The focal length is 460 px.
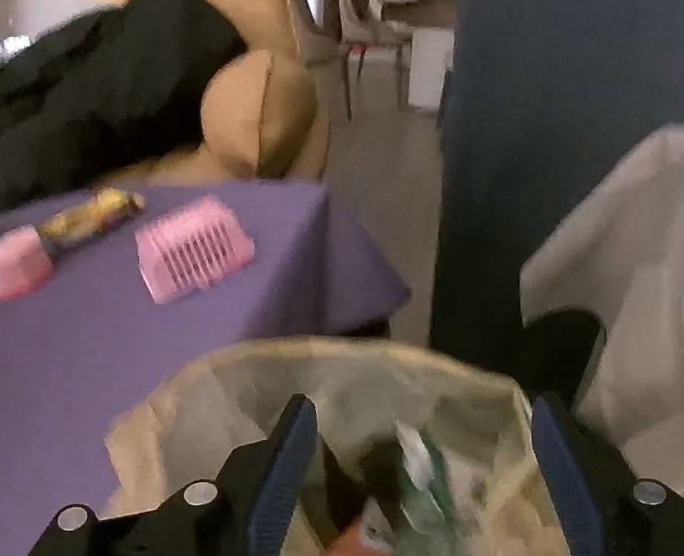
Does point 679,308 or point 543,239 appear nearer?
point 679,308

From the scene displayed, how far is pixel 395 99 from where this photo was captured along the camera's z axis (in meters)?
3.063

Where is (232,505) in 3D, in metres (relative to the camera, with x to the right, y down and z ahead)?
(-0.021, 0.041, 0.076)

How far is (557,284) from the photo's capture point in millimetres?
369

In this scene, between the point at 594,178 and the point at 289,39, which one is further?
the point at 289,39

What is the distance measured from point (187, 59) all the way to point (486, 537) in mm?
742

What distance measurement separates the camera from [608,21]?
25.0 centimetres

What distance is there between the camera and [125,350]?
0.260 meters

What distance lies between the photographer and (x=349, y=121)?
2656 millimetres

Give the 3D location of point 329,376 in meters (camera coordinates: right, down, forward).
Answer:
(-0.008, 0.054, 0.253)

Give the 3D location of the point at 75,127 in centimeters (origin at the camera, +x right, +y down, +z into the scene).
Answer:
(-37.0, -20.0, 52.7)

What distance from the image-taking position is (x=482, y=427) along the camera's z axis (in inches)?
9.16

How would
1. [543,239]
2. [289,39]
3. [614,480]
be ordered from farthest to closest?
1. [289,39]
2. [543,239]
3. [614,480]

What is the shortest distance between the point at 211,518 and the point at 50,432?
198mm

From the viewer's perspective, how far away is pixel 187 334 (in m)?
0.269

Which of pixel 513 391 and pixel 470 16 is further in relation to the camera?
pixel 470 16

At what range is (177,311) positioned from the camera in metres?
0.290

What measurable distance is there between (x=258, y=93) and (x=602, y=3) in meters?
0.395

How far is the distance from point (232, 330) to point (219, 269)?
6.3 centimetres

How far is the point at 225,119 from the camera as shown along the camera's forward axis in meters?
0.552

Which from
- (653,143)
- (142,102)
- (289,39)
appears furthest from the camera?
(289,39)

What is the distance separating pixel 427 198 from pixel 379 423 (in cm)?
162.3

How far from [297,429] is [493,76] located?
302mm
